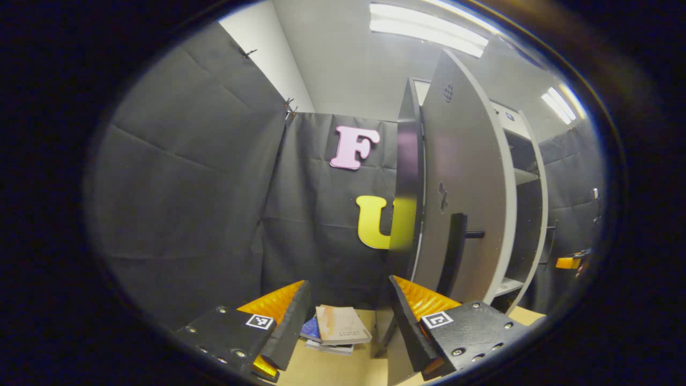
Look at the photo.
Out of point 204,229 and point 340,79, closest to the camera is point 204,229.
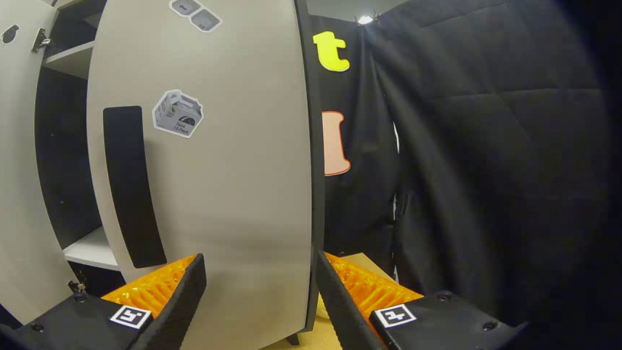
Out of point 388,5 and point 95,289, closest to the camera is point 95,289.
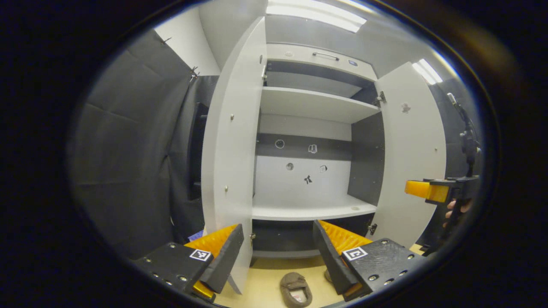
Out of point 240,241 and point 354,230, closest to the camera is point 240,241.
